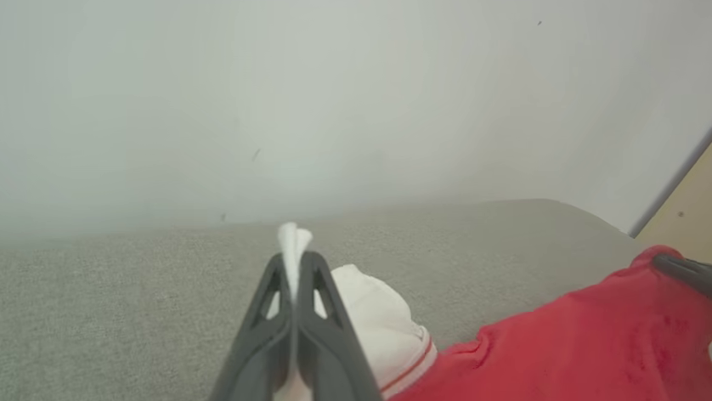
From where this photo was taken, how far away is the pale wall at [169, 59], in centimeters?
36.6cm

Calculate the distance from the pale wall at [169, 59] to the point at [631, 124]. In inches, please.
34.2in

